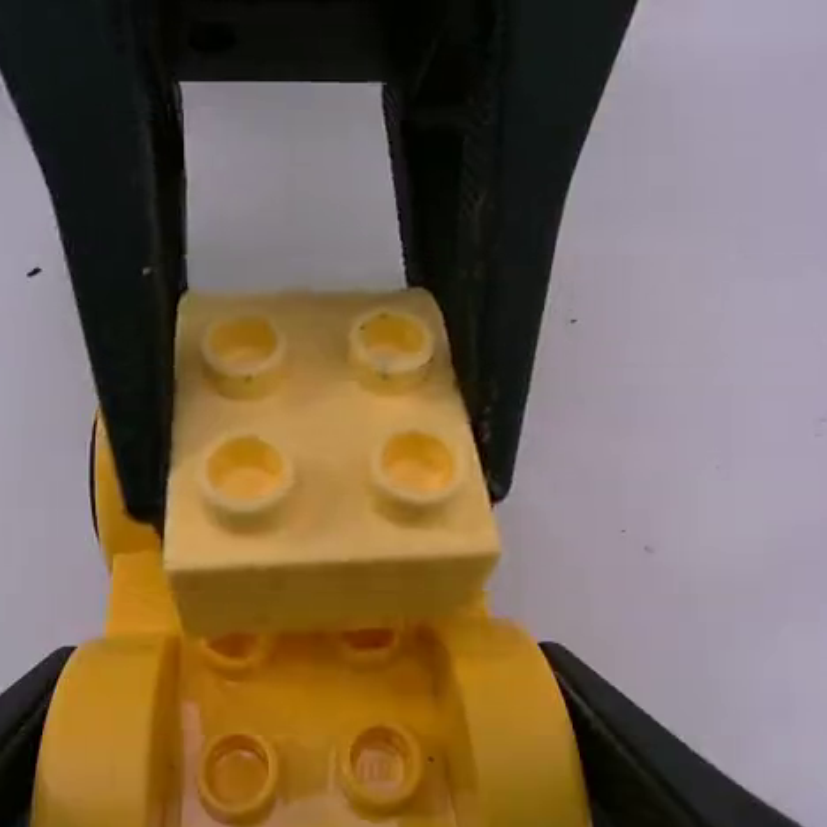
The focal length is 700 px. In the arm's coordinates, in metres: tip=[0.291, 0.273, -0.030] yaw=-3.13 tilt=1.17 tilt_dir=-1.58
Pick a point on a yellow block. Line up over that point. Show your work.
Yellow block: at (329, 504)
Where the gripper would land: (318, 686)
Gap right in the image ≈ -0.001 m
Gap up in the image ≈ 0.005 m
Image right, in the arm's axes = (cos(yaw), sin(yaw)) = (cos(-3.13), sin(-3.13)) = (-1.000, -0.012)
Image up, in the arm's axes = (-sin(yaw), cos(yaw)) = (0.012, -1.000)
Move = gap right × image right + gap up × image up = -0.001 × (-1.000, -0.012) + 0.005 × (0.012, -1.000) = (0.001, -0.005) m
New position = tip + move = (0.291, 0.273) + (0.001, -0.005) = (0.292, 0.268) m
Length of the move = √(0.001² + (-0.005)²) = 0.005 m
Already lined up (within 0.02 m)? 0.005 < 0.02, so yes
